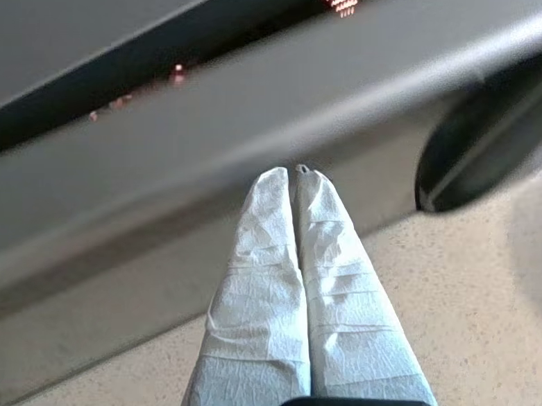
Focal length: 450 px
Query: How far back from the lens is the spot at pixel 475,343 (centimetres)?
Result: approx. 39.1 centimetres
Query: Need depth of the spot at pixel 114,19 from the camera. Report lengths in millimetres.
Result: approx. 123 millimetres
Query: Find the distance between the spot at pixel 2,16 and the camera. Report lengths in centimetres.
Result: approx. 12.3 centimetres
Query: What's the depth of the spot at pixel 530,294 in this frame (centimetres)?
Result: approx. 40.7 centimetres
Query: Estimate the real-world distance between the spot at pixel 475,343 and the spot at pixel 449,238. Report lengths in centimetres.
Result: approx. 9.5 centimetres
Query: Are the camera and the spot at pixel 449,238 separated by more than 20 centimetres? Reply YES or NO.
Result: YES
